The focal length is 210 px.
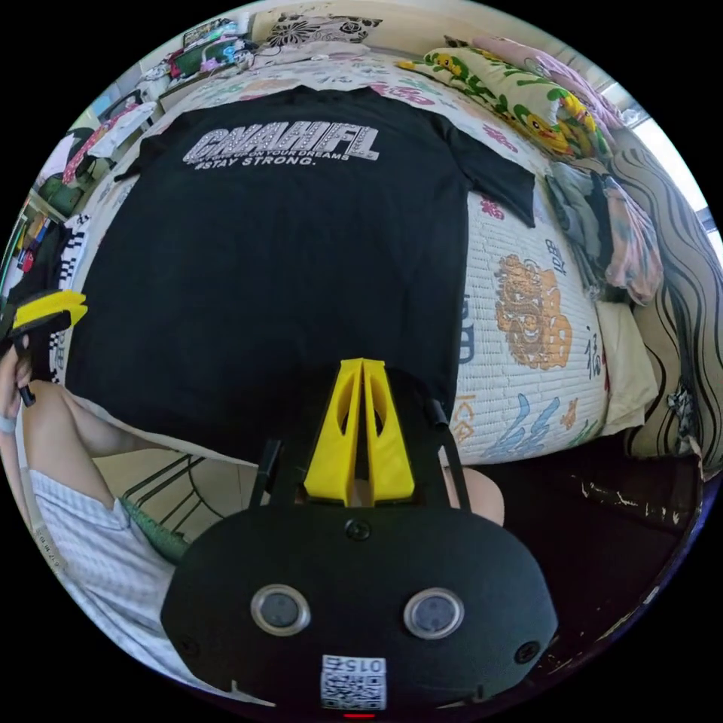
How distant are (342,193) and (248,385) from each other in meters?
0.266

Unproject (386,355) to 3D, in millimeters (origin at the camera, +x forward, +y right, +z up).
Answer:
(214, 28, 10)

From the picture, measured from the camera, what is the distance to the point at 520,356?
9.64 inches

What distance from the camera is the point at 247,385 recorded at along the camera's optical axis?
20.5 centimetres

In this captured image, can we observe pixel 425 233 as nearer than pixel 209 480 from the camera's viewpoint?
Yes

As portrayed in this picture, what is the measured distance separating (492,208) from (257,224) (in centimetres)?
37.1

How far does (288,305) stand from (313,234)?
92 mm

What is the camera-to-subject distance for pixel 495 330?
9.53 inches

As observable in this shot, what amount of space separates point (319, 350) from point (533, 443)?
0.366 m

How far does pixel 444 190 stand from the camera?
0.796ft

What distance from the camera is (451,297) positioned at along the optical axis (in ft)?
0.740

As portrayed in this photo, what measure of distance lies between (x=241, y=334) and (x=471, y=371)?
0.264 metres

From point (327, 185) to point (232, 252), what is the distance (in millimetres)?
155

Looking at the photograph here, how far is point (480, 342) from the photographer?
0.782 ft

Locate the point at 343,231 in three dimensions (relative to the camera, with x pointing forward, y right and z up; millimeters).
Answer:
(221, -19, 158)

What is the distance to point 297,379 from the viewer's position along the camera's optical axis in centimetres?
21.1

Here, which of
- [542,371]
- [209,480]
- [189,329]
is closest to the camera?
[189,329]

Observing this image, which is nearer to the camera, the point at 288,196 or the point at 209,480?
the point at 288,196

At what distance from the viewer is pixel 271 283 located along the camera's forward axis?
209 millimetres

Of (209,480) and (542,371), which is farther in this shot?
(209,480)

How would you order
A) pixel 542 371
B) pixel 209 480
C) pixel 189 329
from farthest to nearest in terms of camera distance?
pixel 209 480, pixel 542 371, pixel 189 329

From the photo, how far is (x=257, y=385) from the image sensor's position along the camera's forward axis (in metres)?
0.207

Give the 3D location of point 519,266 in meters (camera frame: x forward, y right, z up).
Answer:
(0.255, 0.253, 0.156)
